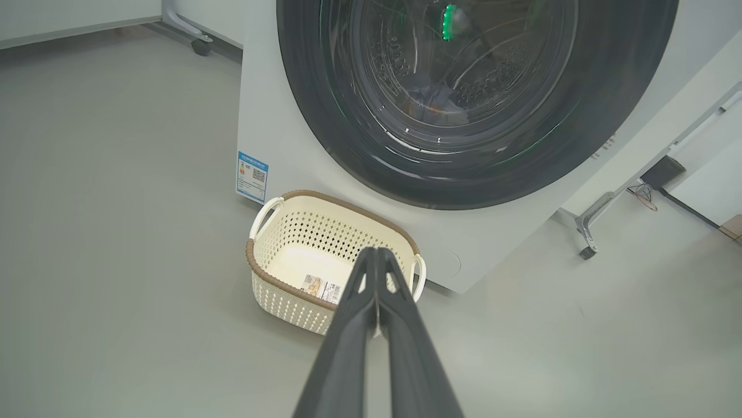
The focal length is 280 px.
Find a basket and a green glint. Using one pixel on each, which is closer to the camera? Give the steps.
Basket: pixel (310, 240), depth: about 61.5 cm
Green glint: pixel (447, 31), depth: about 40.1 cm
Compare the depths: 40.1 < 61.5
Answer: green glint
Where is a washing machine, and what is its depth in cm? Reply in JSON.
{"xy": [436, 109], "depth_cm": 46.2}
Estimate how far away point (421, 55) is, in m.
0.43
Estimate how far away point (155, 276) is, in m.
0.44
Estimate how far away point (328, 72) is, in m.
0.40
